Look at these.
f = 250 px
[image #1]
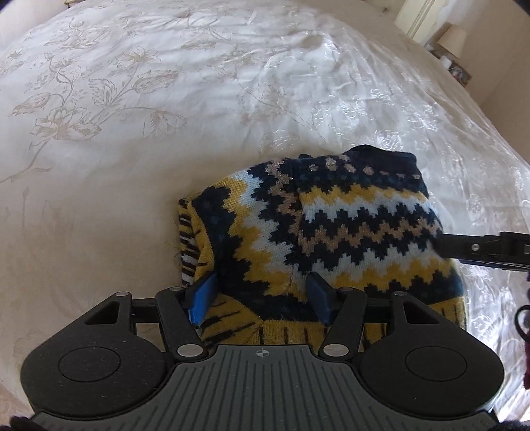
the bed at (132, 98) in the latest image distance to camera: 21 cm
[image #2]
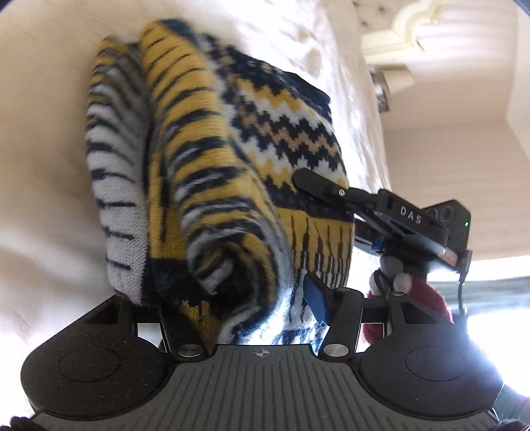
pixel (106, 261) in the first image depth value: 13 cm
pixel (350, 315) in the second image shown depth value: 8 cm
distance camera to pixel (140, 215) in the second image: 9 cm
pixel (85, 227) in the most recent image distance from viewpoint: 9 cm
